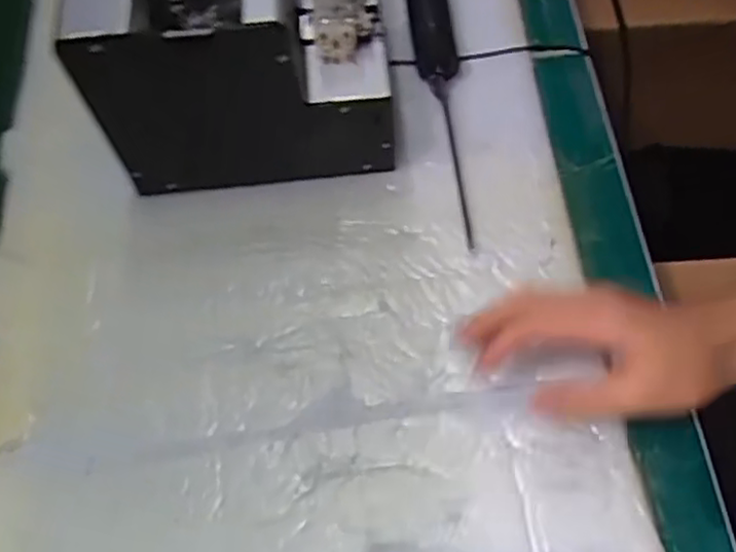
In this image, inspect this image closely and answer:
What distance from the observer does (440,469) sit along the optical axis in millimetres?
409

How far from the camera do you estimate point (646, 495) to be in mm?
387

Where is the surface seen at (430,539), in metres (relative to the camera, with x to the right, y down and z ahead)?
(0.035, 0.145, 0.390)

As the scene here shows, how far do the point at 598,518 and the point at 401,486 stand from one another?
112 millimetres

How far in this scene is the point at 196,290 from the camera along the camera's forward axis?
0.48 metres

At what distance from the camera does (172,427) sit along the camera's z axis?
436 millimetres

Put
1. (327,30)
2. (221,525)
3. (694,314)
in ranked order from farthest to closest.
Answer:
(327,30)
(221,525)
(694,314)

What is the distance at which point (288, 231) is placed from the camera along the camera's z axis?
49.6cm

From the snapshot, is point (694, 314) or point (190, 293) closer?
point (694, 314)

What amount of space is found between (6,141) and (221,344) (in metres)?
0.24

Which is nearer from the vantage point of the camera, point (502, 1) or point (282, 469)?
point (282, 469)

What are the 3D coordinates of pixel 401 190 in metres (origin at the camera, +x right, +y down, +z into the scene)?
(0.024, -0.060, 0.506)

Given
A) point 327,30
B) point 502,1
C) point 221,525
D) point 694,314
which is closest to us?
point 694,314

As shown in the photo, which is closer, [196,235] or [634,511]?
[634,511]

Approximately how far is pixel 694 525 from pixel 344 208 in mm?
298

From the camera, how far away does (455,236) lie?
0.48m

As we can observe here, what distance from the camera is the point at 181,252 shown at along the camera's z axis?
492 mm

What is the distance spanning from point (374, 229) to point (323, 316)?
0.07m

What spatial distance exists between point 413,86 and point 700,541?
0.37 metres

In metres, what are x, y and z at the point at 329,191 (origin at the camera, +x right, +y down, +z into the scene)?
(-0.026, -0.059, 0.512)

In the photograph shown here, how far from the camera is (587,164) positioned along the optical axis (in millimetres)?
509

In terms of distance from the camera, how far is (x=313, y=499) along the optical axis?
410mm

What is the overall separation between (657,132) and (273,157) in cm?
85.1
